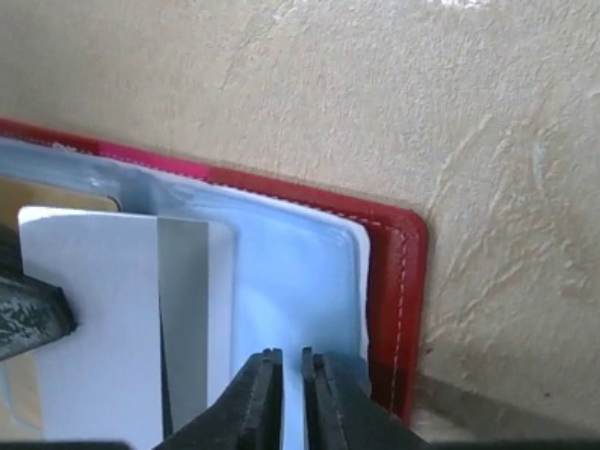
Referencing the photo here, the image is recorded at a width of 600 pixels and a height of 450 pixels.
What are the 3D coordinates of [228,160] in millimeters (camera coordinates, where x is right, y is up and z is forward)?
(-18, 16, 162)

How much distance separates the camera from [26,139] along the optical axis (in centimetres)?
20.6

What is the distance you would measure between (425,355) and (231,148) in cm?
6.7

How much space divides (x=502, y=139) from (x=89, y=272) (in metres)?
0.109

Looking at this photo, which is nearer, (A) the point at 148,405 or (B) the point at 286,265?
(B) the point at 286,265

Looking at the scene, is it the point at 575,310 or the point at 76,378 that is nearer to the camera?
the point at 575,310

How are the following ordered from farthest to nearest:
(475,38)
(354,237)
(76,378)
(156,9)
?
(76,378) → (156,9) → (354,237) → (475,38)

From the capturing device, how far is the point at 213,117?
0.161m

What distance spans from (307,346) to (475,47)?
0.078m

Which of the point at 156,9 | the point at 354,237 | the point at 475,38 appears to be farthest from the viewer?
the point at 156,9

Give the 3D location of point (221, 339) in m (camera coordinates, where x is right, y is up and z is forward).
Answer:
(-0.021, -0.030, 0.174)

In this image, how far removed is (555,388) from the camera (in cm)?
12.8

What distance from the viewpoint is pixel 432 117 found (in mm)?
128

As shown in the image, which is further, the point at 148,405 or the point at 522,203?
the point at 148,405

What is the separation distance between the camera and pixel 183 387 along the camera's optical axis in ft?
0.587

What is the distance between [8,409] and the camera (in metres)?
0.264

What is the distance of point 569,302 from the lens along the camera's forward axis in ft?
0.399

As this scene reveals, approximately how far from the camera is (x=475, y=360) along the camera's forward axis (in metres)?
0.136

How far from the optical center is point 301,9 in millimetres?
139

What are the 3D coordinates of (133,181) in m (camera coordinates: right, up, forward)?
(-0.045, 0.012, 0.177)

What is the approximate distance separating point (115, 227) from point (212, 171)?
0.028 meters

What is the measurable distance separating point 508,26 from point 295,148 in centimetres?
5.4

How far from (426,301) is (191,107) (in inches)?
2.96
